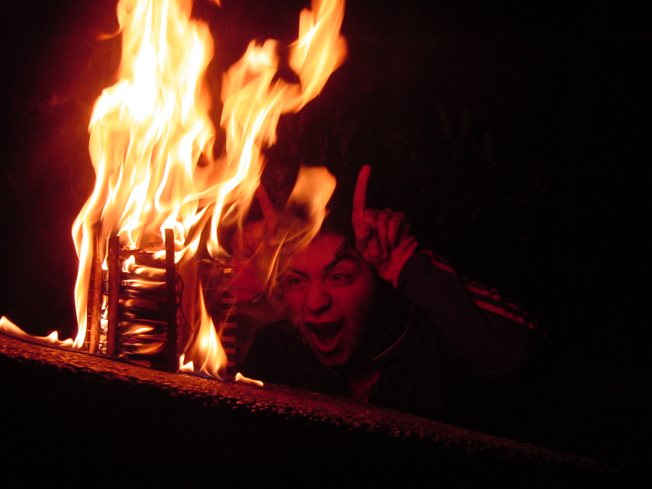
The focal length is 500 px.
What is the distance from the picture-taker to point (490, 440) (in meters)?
1.62

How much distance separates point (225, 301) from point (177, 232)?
0.44 m

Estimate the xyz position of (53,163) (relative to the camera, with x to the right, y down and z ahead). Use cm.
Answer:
(-179, -53, 325)

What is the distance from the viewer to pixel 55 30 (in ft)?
10.7

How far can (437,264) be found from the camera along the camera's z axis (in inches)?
105

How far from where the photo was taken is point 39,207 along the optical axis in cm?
325

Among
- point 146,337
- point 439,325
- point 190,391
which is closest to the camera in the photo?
point 190,391

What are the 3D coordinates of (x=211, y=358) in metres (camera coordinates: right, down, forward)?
(-0.47, 0.46, 2.02)

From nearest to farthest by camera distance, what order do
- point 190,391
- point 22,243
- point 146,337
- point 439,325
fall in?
point 190,391 < point 146,337 < point 439,325 < point 22,243

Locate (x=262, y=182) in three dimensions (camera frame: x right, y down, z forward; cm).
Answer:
(-37, -37, 291)

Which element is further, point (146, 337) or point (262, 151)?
point (262, 151)

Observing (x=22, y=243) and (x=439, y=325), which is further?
(x=22, y=243)

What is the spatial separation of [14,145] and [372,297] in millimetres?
2554

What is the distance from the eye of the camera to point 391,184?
275 centimetres

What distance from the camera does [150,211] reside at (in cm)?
248

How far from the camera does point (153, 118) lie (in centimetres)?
261

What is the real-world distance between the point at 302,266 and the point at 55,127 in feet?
6.24

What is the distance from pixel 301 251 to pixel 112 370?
1504 millimetres

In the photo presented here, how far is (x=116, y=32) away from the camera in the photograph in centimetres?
314

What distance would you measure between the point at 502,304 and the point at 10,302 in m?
3.06

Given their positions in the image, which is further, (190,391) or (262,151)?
(262,151)

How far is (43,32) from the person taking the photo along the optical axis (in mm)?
3277

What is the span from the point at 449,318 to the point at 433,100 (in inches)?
48.8
